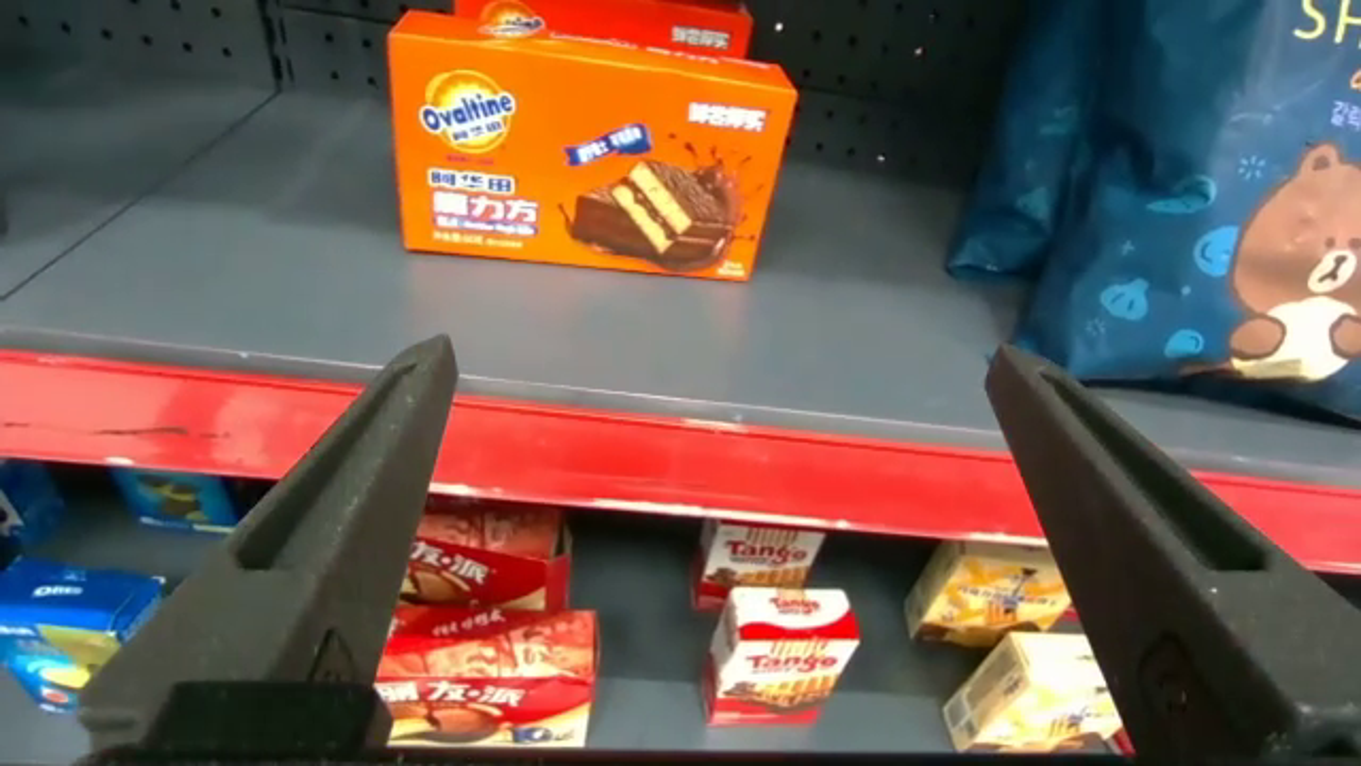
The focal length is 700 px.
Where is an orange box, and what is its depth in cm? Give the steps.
Position in the image: (587, 150)
Endpoints: (393, 127), (774, 184)
Span in the image = sqrt((774 - 393)^2 + (184 - 127)^2) = 385 px
Actual span: about 17.4 cm
Depth = focal length * actual span / span in the image = 700 * 17.4 / 385 = 31.6 cm
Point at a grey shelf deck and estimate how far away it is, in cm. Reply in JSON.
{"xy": [630, 567], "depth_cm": 69.3}
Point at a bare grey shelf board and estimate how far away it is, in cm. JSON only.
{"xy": [251, 275], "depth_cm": 31.0}
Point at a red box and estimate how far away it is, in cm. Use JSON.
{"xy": [494, 545], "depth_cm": 55.6}
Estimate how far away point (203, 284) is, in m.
0.301
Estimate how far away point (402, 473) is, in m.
0.098
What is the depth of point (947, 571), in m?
0.621
